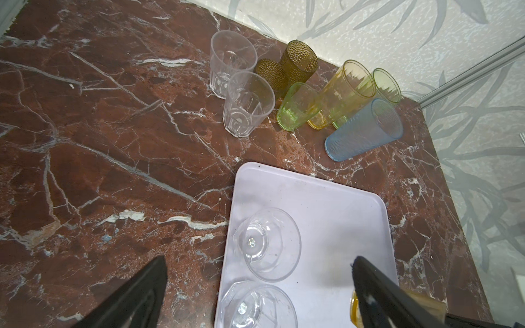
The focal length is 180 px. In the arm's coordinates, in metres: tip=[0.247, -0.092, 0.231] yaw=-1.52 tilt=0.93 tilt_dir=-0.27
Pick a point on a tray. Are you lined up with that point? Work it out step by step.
Tray: pixel (340, 216)
Where the gripper would land if lowered straight down: (202, 254)
Error right in the picture ≈ 0.283 m
Error up in the picture ≈ 0.065 m
Picture right, in the arm's axes = (cos(yaw), sin(yaw)) = (cos(-1.52), sin(-1.52)) = (0.051, -0.999)
Picture up, in the arm's axes = (-sin(yaw), cos(yaw)) = (0.999, 0.051)
Move = error right × picture right + error up × picture up = 0.283 × (0.051, -0.999) + 0.065 × (0.999, 0.051) = (0.079, -0.279) m
Target = tip + move = (0.247, -0.092) + (0.079, -0.279) = (0.326, -0.371) m
Length of the move = √(0.079² + (-0.279)²) = 0.290 m
Lined up (within 0.02 m)? 0.290 ≥ 0.02, so no
